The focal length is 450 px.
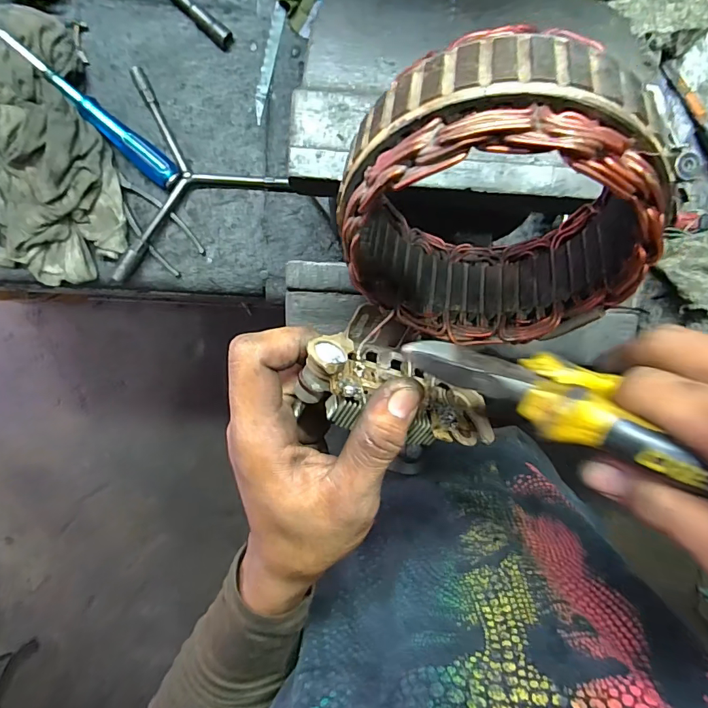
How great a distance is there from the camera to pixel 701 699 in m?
0.218

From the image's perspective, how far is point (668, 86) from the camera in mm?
468

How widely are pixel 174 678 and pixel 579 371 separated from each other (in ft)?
1.090

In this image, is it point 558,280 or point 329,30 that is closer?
point 558,280

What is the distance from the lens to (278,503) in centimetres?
20.1

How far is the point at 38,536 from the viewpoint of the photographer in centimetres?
144.8

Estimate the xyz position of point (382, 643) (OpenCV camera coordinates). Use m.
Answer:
(0.018, 0.179, 0.271)

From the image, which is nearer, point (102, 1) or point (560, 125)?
point (560, 125)

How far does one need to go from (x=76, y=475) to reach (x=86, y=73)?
130.3 centimetres

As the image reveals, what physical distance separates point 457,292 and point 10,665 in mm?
2092

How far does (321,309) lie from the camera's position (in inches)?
9.57

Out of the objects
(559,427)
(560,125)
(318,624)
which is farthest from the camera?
(318,624)

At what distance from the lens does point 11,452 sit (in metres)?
1.409

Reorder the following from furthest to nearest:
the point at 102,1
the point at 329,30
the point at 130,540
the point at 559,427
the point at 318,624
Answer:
the point at 130,540 > the point at 102,1 > the point at 318,624 > the point at 329,30 > the point at 559,427

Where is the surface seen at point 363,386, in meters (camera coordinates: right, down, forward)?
(0.004, 0.015, 0.203)

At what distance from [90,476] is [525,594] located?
4.920ft

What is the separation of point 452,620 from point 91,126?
543 millimetres

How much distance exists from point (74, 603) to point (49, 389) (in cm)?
72.8

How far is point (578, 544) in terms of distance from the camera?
33.7cm

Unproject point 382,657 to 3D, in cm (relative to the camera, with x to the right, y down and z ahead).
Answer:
(1.7, 17.9, 25.9)

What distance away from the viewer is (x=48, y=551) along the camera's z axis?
1459 mm

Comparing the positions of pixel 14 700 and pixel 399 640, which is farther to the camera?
pixel 14 700

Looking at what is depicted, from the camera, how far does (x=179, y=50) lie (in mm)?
484
